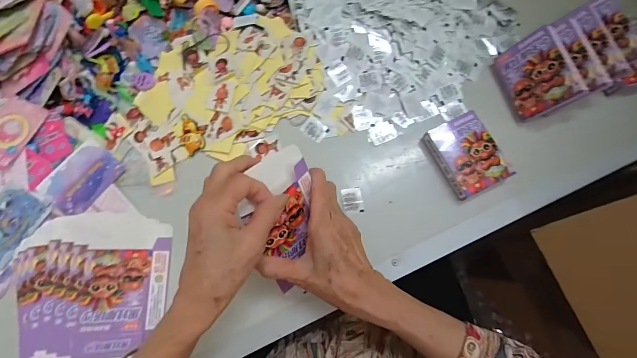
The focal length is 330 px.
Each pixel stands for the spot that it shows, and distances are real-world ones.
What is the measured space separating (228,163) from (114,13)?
0.321 m

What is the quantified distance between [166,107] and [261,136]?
12.8 cm

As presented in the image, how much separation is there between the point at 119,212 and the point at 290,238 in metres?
0.224

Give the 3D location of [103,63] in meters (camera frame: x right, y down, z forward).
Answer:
(-0.284, -0.154, 0.436)

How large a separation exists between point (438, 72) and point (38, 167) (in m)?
0.516

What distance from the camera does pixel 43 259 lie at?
0.358 meters

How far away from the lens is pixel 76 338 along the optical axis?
34.3 centimetres

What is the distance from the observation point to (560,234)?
0.364m

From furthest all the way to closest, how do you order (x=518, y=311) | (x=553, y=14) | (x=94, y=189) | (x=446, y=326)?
(x=518, y=311) → (x=553, y=14) → (x=94, y=189) → (x=446, y=326)

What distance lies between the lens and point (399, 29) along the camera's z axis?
16.11 inches

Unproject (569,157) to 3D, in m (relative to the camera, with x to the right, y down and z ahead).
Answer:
(0.392, -0.034, 0.514)

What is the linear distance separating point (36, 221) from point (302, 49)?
0.386 m

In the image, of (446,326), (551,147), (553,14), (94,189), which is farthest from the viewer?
(551,147)

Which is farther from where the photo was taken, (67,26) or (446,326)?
(67,26)

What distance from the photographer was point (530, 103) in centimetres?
39.1

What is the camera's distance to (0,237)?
39.0cm

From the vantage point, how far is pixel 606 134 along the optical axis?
48.7 centimetres

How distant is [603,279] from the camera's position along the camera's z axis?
43.1 centimetres

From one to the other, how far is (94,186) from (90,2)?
242 mm

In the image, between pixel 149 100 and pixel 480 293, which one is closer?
pixel 149 100

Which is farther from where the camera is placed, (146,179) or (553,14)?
(553,14)

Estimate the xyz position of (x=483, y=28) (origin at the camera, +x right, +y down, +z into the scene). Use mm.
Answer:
(223, -204, 444)

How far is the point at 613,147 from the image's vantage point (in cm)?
45.9
